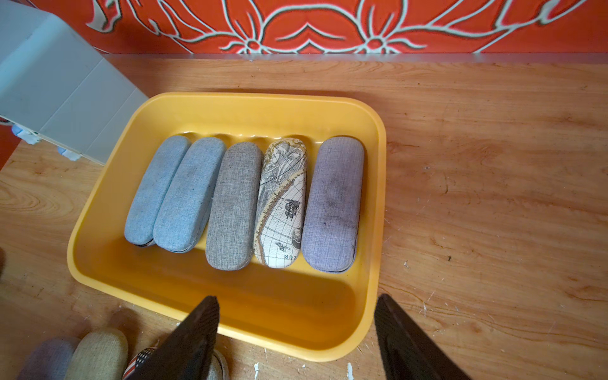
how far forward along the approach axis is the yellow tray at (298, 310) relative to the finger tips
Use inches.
Roughly 3.8 in.
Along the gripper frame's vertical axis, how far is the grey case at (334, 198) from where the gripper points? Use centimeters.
3.5 cm down.
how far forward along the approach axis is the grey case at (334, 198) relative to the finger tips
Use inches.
Roughly 6.0 in.
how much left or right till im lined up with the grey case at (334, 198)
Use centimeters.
4.0 cm right.
